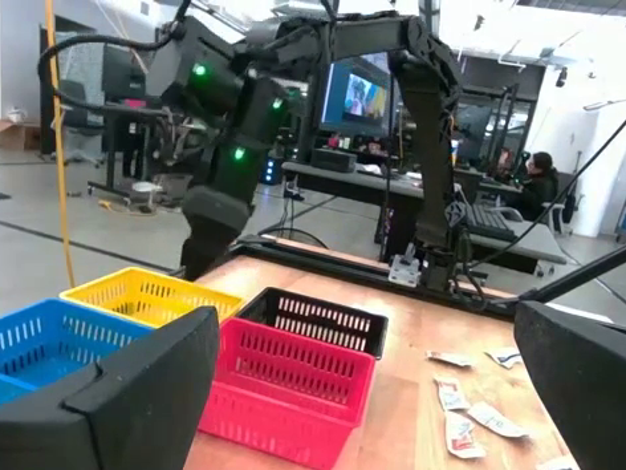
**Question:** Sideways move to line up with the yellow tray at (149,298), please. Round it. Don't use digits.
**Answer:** Nine inches to the left.

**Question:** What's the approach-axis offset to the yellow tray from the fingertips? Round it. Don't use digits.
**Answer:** Fourteen inches.

